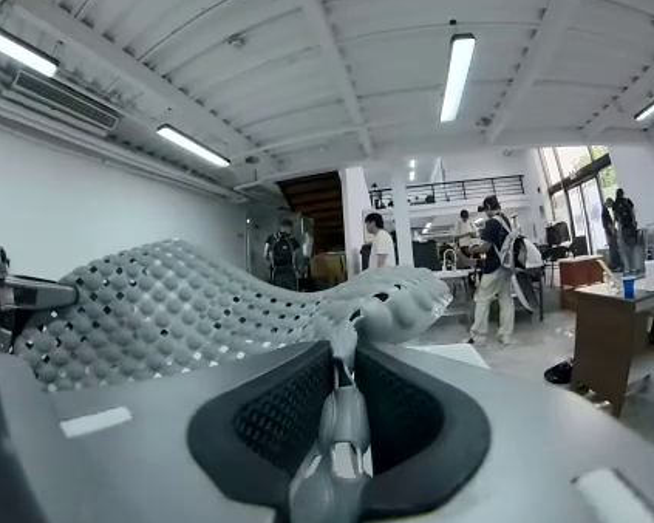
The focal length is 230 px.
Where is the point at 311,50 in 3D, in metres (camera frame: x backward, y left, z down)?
(-1.522, 0.167, -1.781)

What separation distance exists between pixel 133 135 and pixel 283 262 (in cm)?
273.2

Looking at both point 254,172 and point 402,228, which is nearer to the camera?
point 402,228

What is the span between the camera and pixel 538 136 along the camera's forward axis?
2.420 metres

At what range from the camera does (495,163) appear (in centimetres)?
445.9

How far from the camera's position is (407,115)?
2.512 metres

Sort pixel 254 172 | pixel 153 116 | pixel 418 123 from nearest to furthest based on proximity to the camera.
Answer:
pixel 153 116, pixel 418 123, pixel 254 172

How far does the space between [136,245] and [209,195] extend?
1749 millimetres

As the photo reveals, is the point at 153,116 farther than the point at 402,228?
No

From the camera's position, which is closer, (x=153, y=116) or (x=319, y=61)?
(x=319, y=61)

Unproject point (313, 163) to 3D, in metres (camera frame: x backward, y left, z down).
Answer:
(-3.579, 0.243, -1.580)

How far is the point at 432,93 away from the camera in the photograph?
204.8 centimetres

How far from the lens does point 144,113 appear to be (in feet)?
6.695

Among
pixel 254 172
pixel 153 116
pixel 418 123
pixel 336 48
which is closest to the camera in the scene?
pixel 336 48

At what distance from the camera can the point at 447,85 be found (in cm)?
154.9

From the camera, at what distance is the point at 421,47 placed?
4.674 ft

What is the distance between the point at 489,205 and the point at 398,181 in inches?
54.64

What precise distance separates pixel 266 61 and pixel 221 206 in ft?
11.340

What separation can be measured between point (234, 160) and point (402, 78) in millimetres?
2684

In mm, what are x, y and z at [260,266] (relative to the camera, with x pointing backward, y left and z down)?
(-4973, 1414, 132)

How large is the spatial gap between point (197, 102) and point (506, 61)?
129.73 inches

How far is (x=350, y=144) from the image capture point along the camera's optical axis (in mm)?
3330

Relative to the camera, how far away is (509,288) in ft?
6.971
